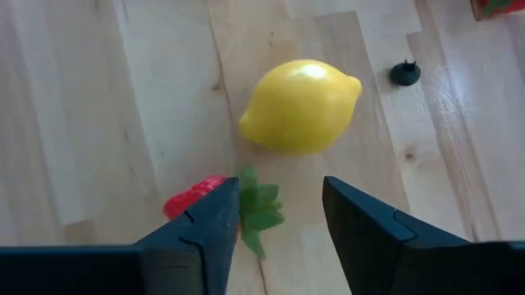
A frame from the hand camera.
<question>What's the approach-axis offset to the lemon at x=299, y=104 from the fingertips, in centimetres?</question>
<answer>1.4 centimetres.</answer>
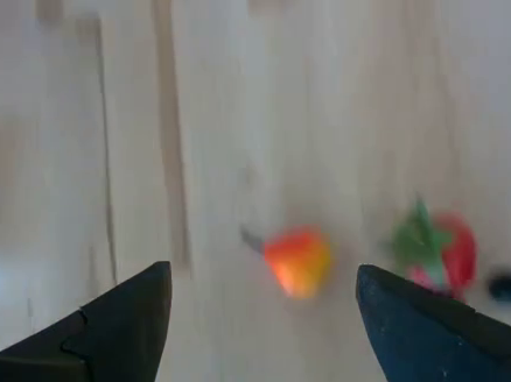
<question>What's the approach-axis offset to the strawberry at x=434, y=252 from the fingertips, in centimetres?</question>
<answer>3.8 centimetres.</answer>
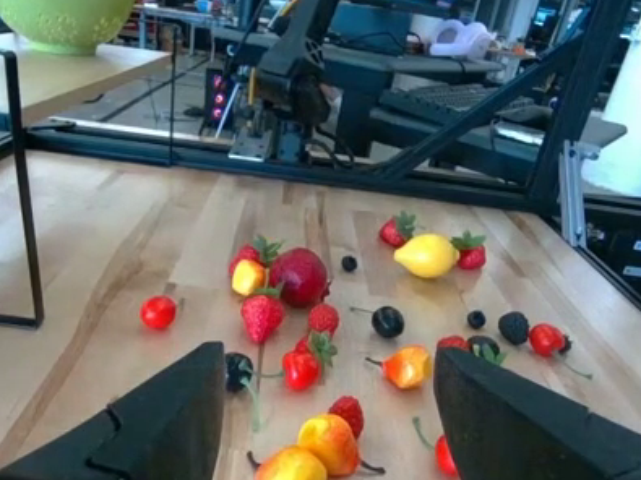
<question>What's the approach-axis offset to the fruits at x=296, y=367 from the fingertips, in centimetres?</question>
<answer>21.5 centimetres.</answer>
